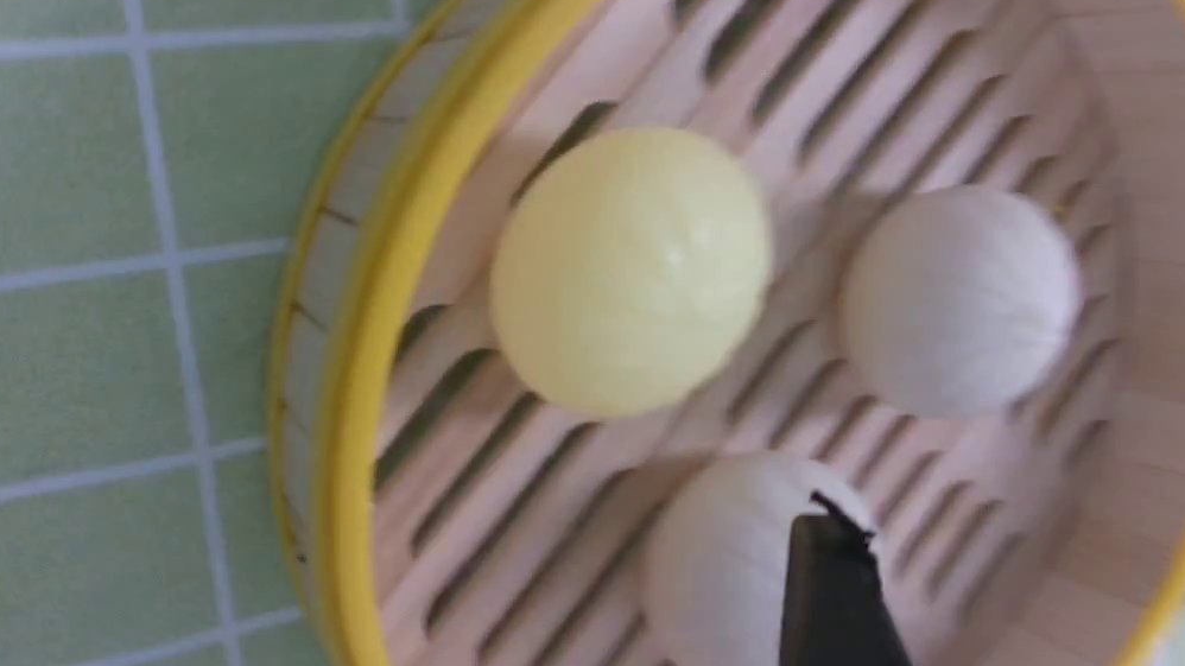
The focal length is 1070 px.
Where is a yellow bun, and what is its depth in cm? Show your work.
Location: (632, 264)
Edges: (630, 129), (630, 413)
Apparent size = 413 - 129 = 284 px
True size ≈ 5.8 cm
Depth = focal length · true size / apparent size = 1070 · 5.8 / 284 = 21.9 cm
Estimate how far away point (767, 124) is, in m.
0.238
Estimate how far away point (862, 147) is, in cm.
25.2
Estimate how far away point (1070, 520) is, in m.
0.293
